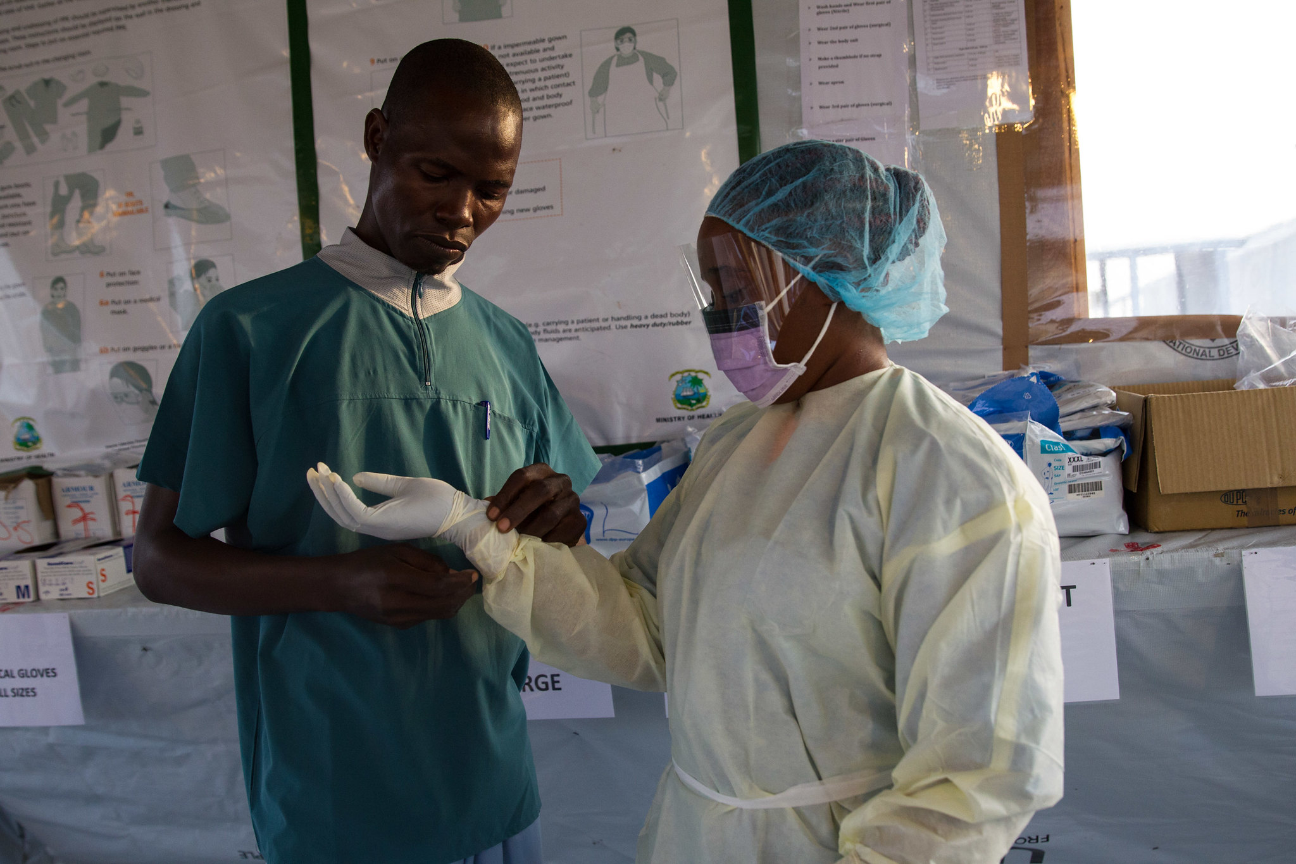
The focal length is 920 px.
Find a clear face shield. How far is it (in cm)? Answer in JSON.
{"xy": [747, 311], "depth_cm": 90.2}
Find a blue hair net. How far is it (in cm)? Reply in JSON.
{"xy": [847, 230], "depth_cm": 86.5}
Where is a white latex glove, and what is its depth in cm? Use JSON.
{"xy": [415, 514], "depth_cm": 89.6}
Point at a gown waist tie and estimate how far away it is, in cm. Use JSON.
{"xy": [800, 790], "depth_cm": 81.6}
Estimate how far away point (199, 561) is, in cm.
94.7
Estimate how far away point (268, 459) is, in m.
0.97
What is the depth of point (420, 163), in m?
0.99
